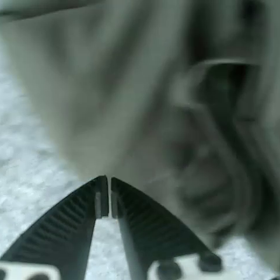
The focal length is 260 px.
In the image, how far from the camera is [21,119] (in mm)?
145

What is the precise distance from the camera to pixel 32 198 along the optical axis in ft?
0.60

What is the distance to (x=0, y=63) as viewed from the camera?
0.13 m

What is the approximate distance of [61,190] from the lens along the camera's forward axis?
17.7 cm

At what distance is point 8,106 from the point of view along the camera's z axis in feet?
0.46

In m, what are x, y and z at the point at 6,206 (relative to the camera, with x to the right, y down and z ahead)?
(-0.096, 0.048, 0.185)

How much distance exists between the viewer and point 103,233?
21.3 centimetres

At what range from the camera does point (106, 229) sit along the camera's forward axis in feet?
0.69

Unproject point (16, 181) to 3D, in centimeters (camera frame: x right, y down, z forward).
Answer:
(-8.2, 2.7, 17.1)

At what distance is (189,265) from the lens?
7.7cm

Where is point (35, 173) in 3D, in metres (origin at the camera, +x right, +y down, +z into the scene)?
(-0.068, 0.022, 0.168)

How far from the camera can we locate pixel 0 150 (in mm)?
156
